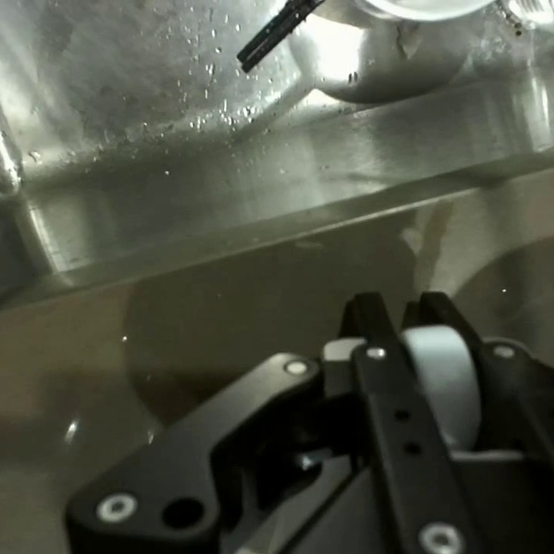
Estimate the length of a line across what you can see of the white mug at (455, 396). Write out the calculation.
Actual span ≈ 2.9 cm
Opposite edges: (427, 325), (475, 443)
Apparent span = √((475 − 427)² + (443 − 325)²) = 127 px
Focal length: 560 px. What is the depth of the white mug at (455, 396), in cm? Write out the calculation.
Depth = focal length × actual span ÷ apparent span = 560 × 2.9 ÷ 127 = 12.8 cm
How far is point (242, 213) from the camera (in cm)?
34.1
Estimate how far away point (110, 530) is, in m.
0.08
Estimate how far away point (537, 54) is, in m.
0.33
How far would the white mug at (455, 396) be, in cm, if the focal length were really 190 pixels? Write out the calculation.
Depth = focal length × actual span ÷ apparent span = 190 × 2.9 ÷ 127 = 4.3 cm
